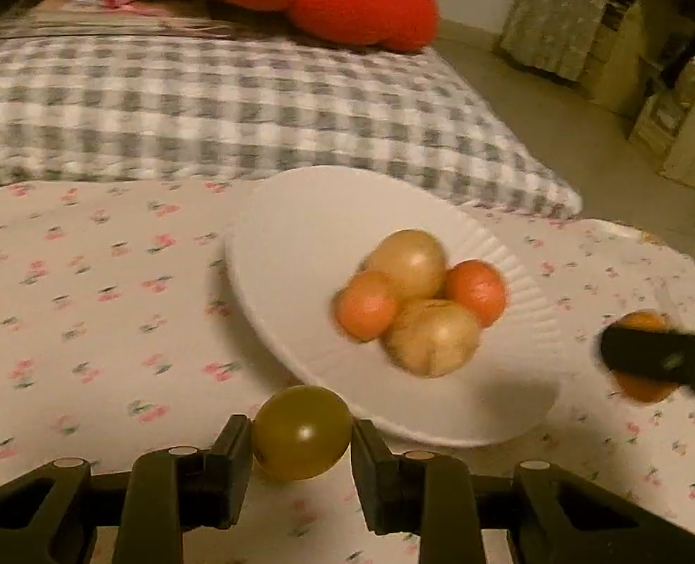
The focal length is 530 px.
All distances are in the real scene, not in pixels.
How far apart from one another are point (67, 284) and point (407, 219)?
9.25 inches

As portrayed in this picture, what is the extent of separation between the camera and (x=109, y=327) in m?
0.281

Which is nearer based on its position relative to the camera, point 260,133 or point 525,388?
point 525,388

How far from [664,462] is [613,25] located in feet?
7.450

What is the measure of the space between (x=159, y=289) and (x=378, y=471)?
0.783 feet

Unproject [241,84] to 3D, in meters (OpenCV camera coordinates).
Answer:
(-0.083, -0.161, 0.400)

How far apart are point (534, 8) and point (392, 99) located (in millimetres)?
2035

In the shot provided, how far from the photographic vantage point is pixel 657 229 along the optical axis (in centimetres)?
140.5

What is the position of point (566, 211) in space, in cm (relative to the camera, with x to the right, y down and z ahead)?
(22.4, -7.3, 50.3)

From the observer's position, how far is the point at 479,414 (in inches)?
10.30

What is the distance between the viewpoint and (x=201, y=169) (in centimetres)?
38.7

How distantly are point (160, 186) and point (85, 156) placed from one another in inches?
2.59

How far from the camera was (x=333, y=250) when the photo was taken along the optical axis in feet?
1.091

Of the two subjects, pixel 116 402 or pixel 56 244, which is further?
pixel 56 244

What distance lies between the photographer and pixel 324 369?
259 millimetres

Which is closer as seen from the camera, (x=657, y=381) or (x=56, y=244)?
(x=657, y=381)

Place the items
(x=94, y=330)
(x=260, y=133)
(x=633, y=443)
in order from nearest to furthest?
1. (x=94, y=330)
2. (x=633, y=443)
3. (x=260, y=133)

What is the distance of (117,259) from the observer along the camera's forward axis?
321 mm

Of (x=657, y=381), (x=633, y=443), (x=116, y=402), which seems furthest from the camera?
(x=633, y=443)

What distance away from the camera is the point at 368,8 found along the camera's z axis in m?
0.462

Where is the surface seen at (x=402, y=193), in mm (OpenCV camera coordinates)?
(41, -64, 378)

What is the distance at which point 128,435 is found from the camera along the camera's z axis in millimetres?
238

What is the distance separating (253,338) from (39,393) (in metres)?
0.126
